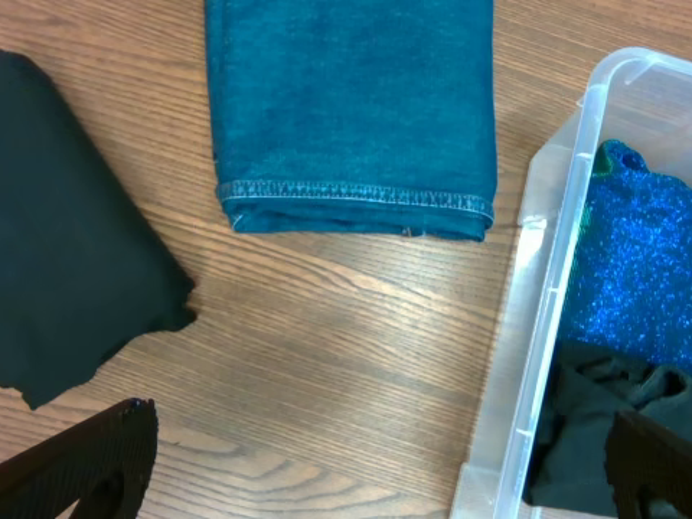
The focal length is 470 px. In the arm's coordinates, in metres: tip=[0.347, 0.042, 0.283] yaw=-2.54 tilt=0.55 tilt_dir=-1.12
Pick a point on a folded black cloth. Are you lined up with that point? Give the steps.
Folded black cloth: pixel (33, 274)
Spot straight below the gripper: (345, 332)
Error right in the picture ≈ -0.222 m
Error up in the picture ≈ 0.041 m
Picture right, in the arm's axes = (cos(yaw), sin(yaw)) = (cos(-2.54), sin(-2.54)) = (-0.824, -0.566)
Picture up, in the arm's axes = (-sin(yaw), cos(yaw)) = (0.566, -0.824)
Move = error right * picture right + error up * picture up = -0.222 * (-0.824, -0.566) + 0.041 * (0.566, -0.824) = (0.206, 0.092) m
New position = tip + move = (0.347, 0.042) + (0.206, 0.092) = (0.553, 0.134) m
Length of the move = sqrt(0.206^2 + 0.092^2) = 0.226 m
Lined up (within 0.02 m)? 0.226 >= 0.02, so no
